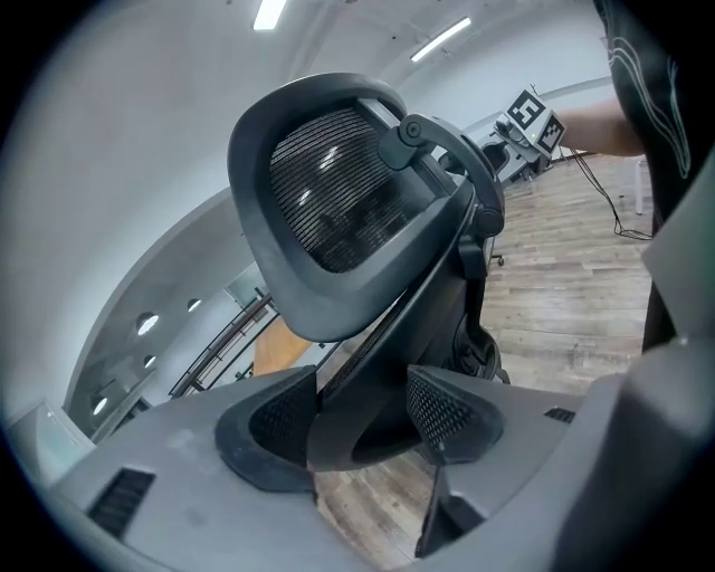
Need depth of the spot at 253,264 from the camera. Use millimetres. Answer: ~6611 millimetres
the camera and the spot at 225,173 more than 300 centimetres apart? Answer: No
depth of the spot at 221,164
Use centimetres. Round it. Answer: ~130 centimetres
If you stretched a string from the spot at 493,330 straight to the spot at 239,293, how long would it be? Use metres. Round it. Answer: ~8.68 metres
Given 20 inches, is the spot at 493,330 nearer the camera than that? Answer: No
